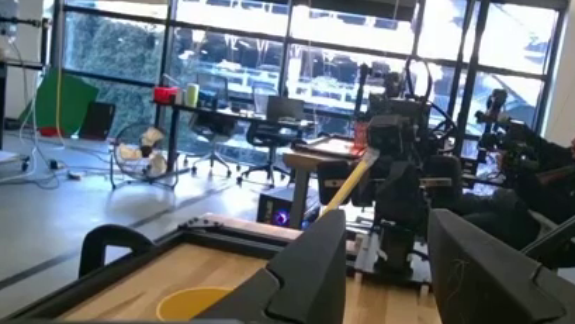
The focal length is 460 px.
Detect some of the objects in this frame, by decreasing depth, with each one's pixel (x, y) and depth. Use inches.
black office chair: [215, 128]; 183.1 in
black office chair: [267, 133]; 177.0 in
red box: [160, 95]; 175.2 in
green board: [76, 95]; 174.9 in
computer monitor: [279, 107]; 173.4 in
yellow bowl: [184, 304]; 15.2 in

